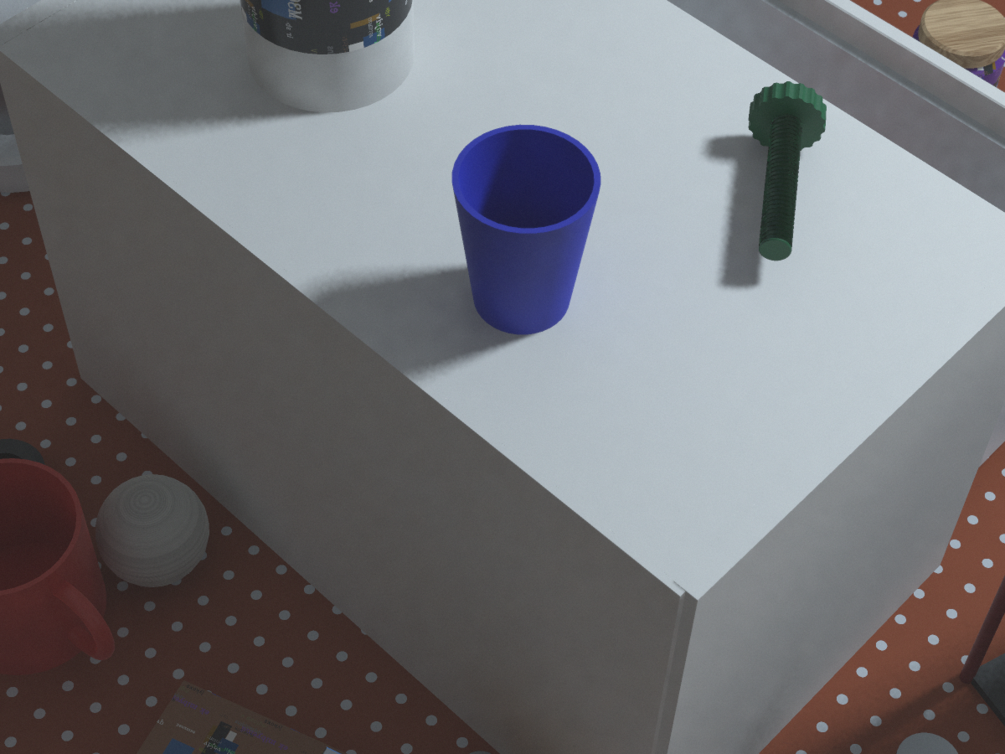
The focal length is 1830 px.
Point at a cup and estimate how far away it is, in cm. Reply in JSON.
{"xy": [524, 195], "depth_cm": 84.8}
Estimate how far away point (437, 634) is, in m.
1.003
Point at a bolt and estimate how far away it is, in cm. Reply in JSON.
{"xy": [785, 135], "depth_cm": 89.9}
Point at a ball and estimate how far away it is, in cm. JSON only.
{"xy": [152, 530], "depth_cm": 105.8}
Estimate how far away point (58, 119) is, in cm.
96.1
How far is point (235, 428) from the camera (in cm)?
104.3
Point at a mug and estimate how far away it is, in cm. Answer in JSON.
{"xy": [59, 593], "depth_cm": 101.3}
